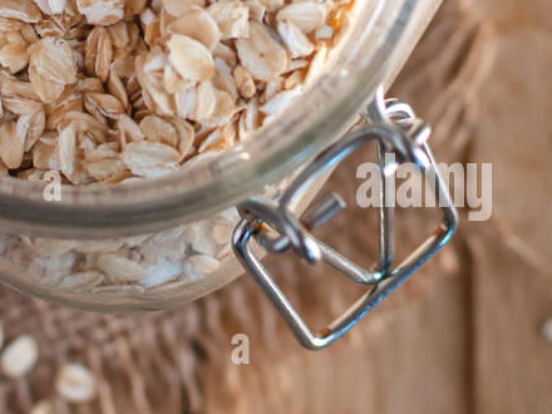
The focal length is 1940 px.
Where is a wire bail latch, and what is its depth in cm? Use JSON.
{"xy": [314, 215], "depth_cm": 30.0}
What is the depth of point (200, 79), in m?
0.28
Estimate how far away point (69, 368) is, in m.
0.37
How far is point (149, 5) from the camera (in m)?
0.29
